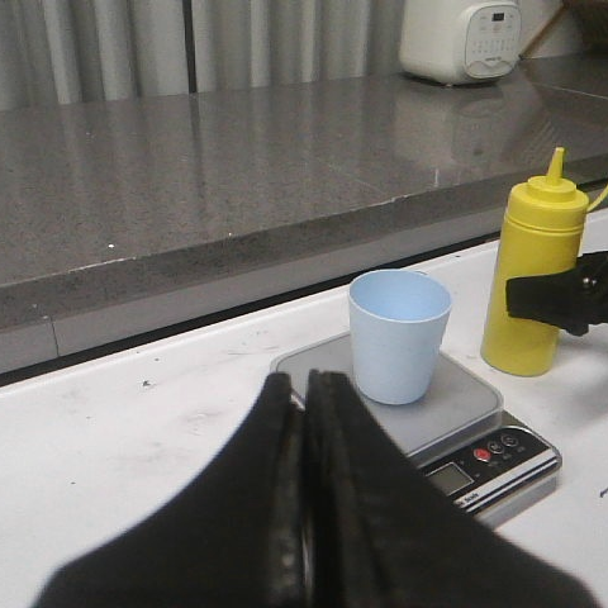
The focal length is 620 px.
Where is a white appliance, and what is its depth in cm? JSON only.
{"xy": [456, 41], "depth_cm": 119.5}
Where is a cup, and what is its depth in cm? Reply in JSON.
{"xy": [398, 307], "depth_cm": 48.5}
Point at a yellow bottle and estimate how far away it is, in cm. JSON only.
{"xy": [546, 209], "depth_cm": 49.4}
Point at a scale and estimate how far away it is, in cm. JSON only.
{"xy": [479, 455], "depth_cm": 45.0}
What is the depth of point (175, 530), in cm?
6.6
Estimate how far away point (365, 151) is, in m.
0.86
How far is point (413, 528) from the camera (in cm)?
6.9
